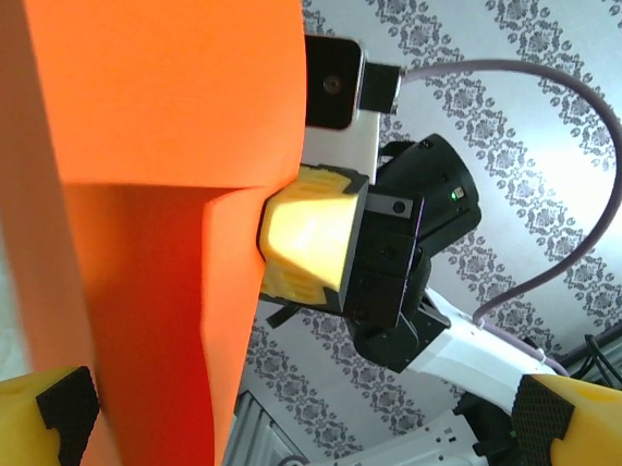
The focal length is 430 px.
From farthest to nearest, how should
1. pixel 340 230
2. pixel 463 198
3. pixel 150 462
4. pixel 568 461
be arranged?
pixel 463 198, pixel 340 230, pixel 150 462, pixel 568 461

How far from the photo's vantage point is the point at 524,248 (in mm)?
703

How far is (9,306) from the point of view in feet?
1.57

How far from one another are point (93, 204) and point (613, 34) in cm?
79.4

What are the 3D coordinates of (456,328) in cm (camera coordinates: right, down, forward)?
(11.5, 7.6, 34.1)

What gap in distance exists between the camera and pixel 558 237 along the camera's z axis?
2.279 ft

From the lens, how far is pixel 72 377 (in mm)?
85

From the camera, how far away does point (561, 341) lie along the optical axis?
731mm

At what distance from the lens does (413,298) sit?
0.999 ft

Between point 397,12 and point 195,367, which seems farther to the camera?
point 397,12

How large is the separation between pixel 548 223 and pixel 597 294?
0.15 meters

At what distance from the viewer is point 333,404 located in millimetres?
792

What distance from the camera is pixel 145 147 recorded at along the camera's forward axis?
0.09m

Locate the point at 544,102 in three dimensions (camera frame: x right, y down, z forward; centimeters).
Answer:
(35.4, -19.8, 65.6)

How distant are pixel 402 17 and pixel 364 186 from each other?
1.890 ft

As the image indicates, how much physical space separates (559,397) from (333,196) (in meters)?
0.09

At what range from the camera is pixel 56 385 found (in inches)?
3.15

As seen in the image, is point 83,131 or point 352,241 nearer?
point 83,131

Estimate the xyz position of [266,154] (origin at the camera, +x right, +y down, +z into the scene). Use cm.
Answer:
(-1.3, -2.2, 12.1)

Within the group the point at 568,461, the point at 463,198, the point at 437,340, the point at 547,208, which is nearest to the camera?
the point at 568,461

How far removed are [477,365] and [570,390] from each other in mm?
299

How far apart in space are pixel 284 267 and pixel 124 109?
0.07m

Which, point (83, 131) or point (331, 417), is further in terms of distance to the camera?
point (331, 417)
